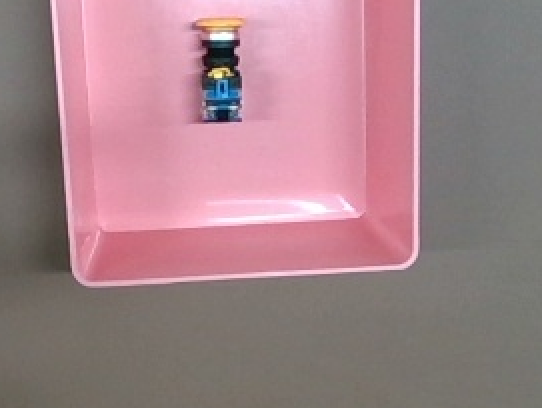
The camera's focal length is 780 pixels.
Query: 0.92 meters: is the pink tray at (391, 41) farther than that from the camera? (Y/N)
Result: N
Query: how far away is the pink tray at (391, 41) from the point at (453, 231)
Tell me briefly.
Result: Around 0.181 meters.
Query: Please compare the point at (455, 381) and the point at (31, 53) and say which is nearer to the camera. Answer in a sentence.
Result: That would be the point at (31, 53).
